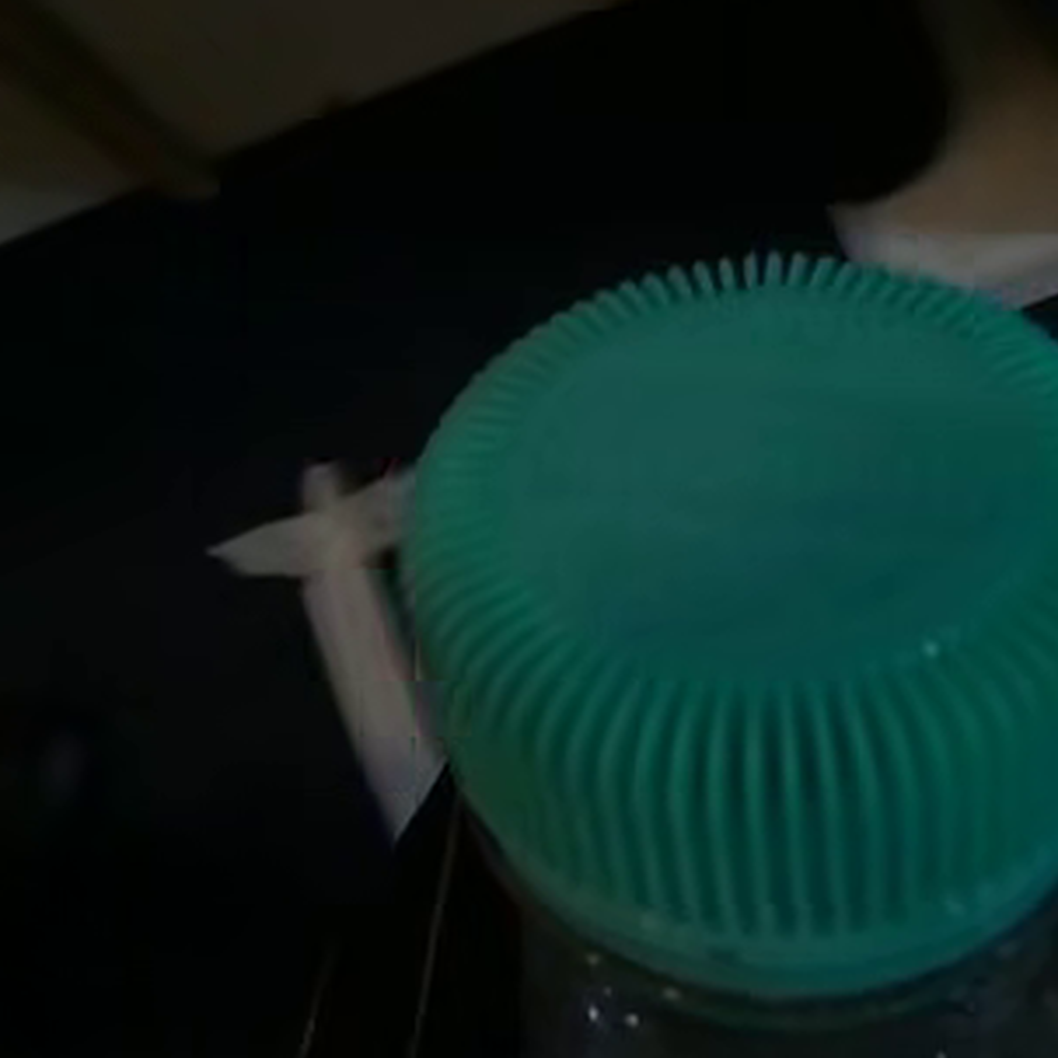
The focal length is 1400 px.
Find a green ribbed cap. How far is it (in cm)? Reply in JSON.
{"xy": [783, 542], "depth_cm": 6.6}
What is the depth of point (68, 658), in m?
0.62
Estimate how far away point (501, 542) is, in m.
0.07
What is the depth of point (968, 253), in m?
0.63
